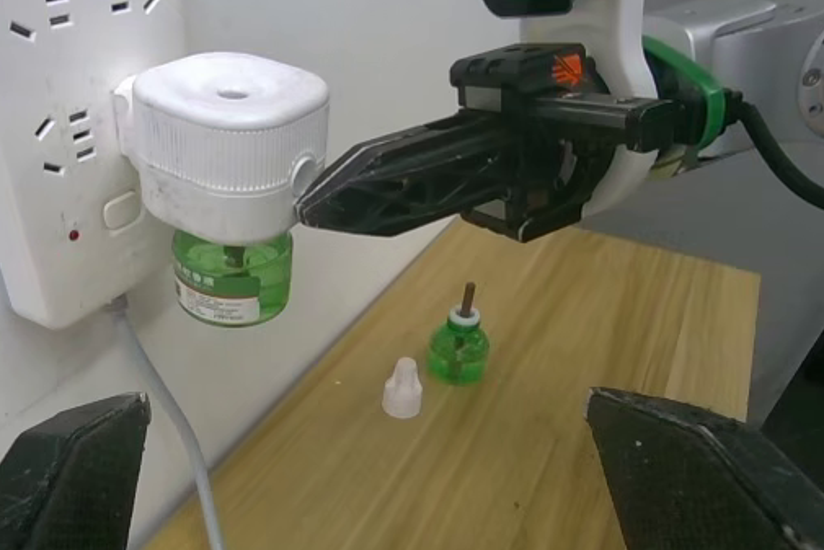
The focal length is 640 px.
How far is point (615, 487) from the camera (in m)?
0.095
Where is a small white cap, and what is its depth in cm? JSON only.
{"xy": [400, 387], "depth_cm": 42.7}
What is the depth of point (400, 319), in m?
0.524
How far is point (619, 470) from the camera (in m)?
0.094
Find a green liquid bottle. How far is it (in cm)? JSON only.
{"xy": [232, 273], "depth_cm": 21.2}
